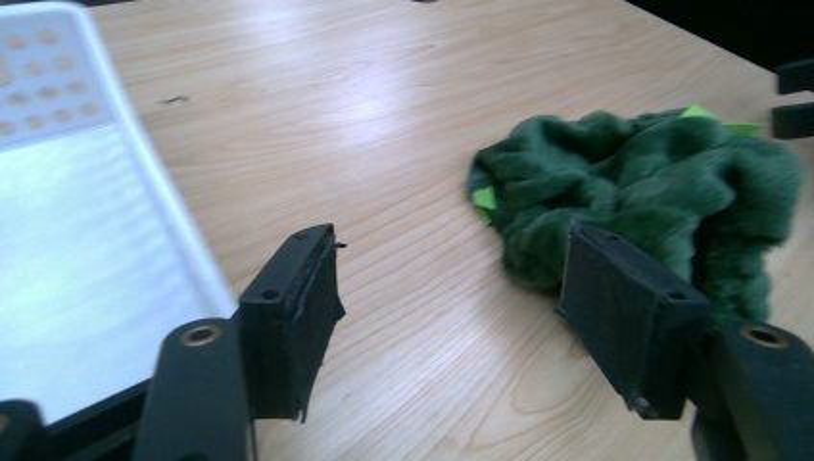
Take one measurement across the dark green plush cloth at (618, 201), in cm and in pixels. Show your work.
Physical size ≈ 16.2 cm
Endpoints: (470, 174), (787, 233)
Size in pixels = sqrt((787 - 470)^2 + (233 - 174)^2) = 322 px
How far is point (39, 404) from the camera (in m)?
0.171
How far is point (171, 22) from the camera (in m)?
0.376
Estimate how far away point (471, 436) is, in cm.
18.3
